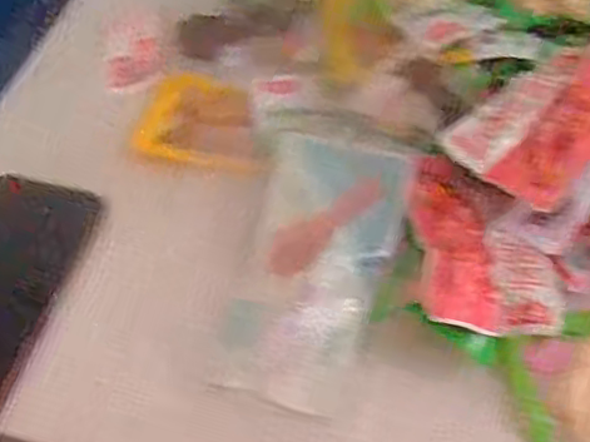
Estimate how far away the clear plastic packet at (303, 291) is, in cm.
43.6
